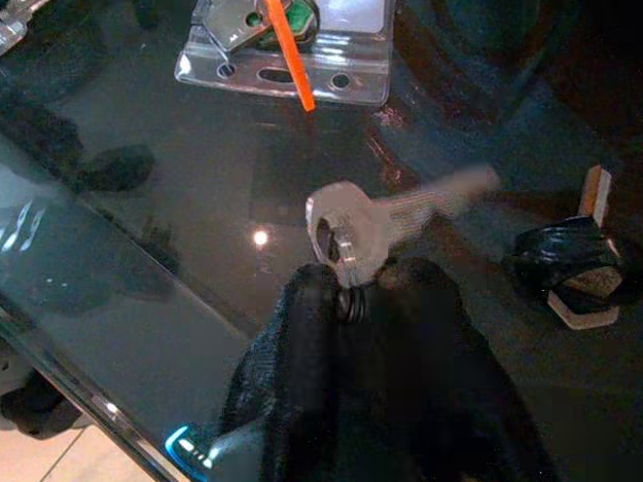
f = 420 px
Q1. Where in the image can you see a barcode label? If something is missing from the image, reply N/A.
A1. N/A

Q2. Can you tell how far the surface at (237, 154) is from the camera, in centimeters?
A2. 11.8

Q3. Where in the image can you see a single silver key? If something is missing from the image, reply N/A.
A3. (389, 216)

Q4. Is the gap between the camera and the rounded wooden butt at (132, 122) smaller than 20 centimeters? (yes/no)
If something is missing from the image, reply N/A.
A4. N/A

